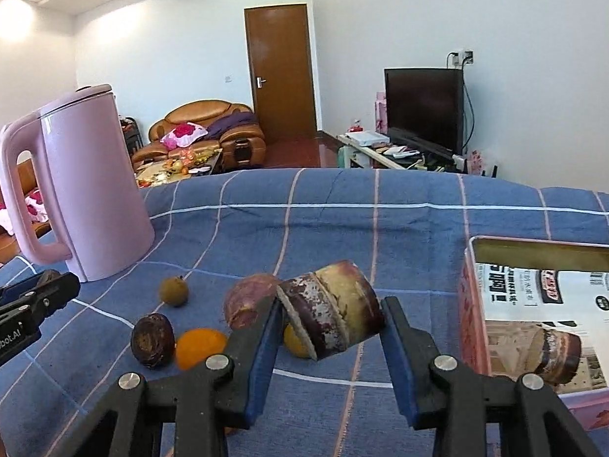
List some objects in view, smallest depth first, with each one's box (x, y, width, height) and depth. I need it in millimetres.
1. orange fruit: [175, 328, 53, 42], 169 mm
2. dark brown dried fruit: [131, 313, 44, 55], 179 mm
3. dark brown dried fruit: [223, 274, 57, 56], 188 mm
4. orange fruit: [283, 325, 27, 34], 190 mm
5. small green fruit: [159, 276, 30, 31], 235 mm
6. black television: [385, 68, 79, 90], 1571 mm
7. brown leather sofa: [131, 99, 135, 72], 3064 mm
8. brown wooden door: [245, 4, 71, 139], 3615 mm

